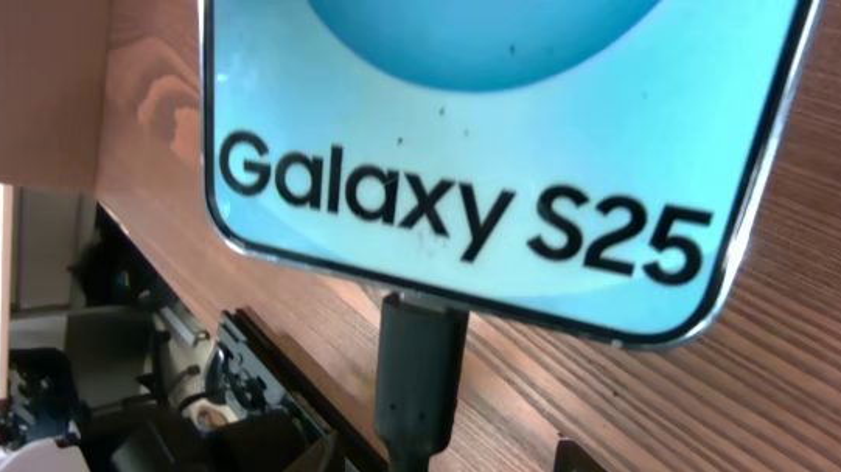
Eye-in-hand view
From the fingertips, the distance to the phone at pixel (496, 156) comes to 0.062 metres.
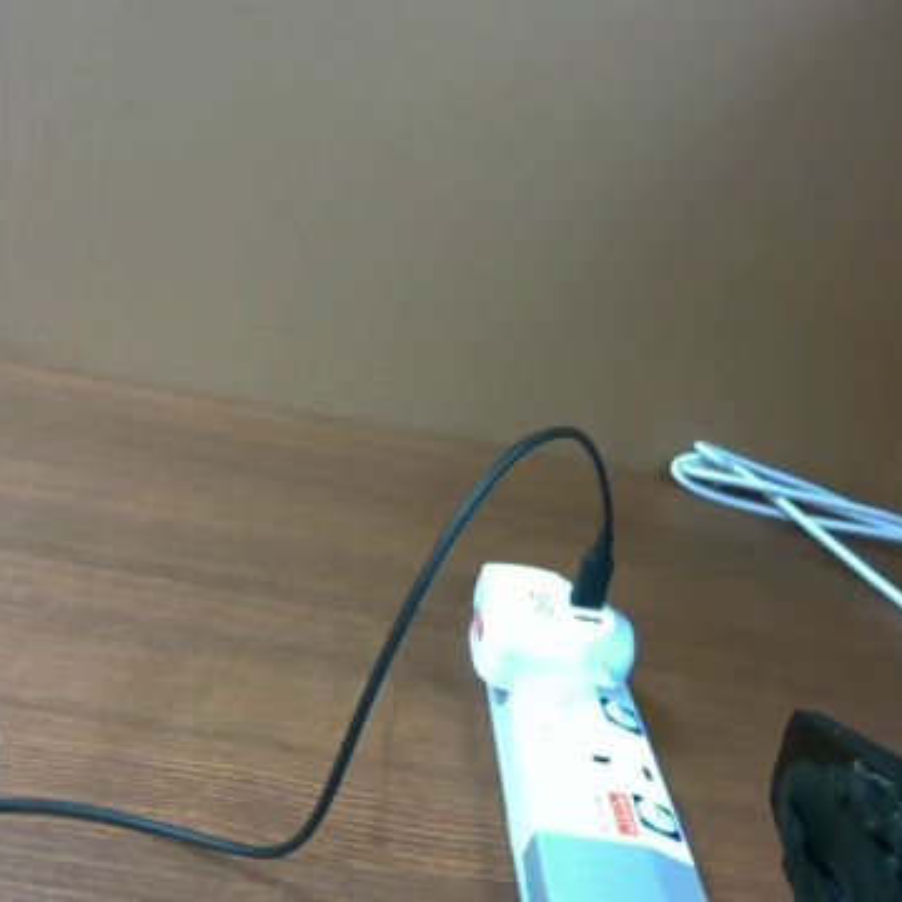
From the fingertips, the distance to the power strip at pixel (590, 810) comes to 0.237 metres.
